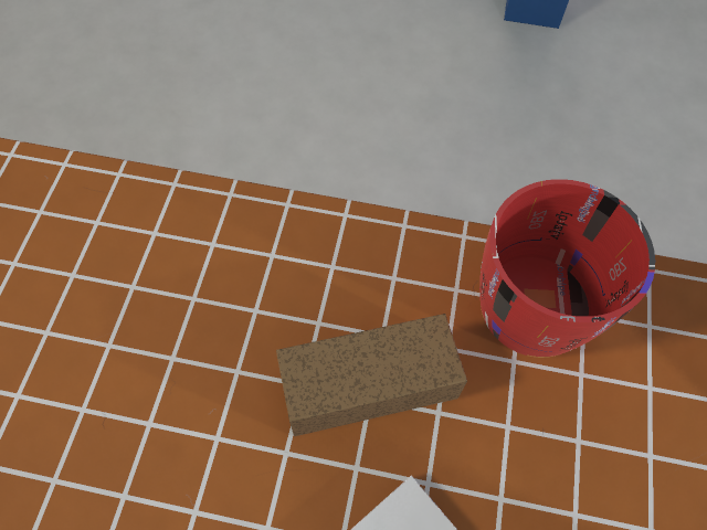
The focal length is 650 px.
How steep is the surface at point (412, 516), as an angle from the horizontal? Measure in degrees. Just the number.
0
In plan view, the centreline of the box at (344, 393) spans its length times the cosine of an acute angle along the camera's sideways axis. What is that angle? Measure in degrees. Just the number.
13
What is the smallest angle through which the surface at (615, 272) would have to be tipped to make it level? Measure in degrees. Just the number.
84
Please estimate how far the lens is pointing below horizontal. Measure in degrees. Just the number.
62
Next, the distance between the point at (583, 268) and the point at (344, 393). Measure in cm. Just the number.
17
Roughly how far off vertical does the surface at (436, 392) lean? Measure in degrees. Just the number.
1
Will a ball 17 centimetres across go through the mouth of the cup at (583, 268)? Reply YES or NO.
NO.
